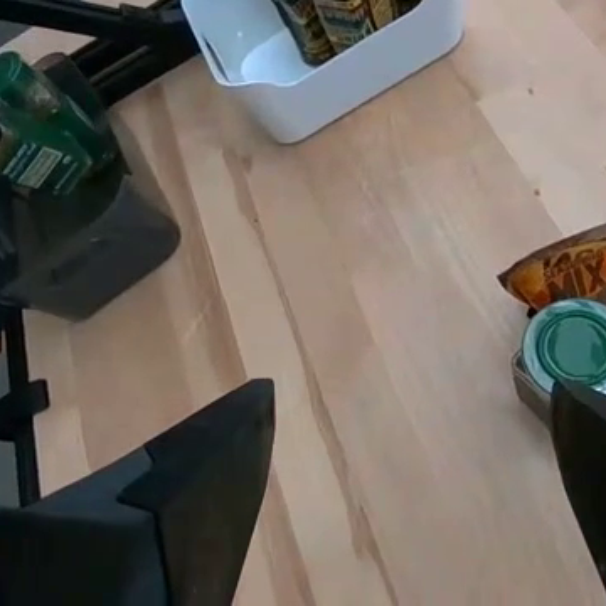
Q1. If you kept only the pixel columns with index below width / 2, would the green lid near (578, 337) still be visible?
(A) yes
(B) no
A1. B

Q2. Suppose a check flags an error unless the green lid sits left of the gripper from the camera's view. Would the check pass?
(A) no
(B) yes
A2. A

